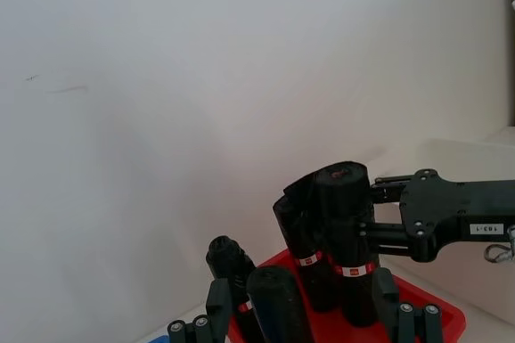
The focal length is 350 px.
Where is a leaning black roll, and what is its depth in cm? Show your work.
Pixel: (277, 318)
Opposite edges: (258, 321), (303, 306)
Size in pixels = √((303 − 258)² + (321 − 306)²) = 47 px
Physical size ≈ 3.9 cm
Depth = focal length × physical size / size in pixels = 350 × 3.9 / 47 = 29.0 cm
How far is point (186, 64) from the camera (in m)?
0.470
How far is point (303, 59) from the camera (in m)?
0.552
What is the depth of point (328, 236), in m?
0.302
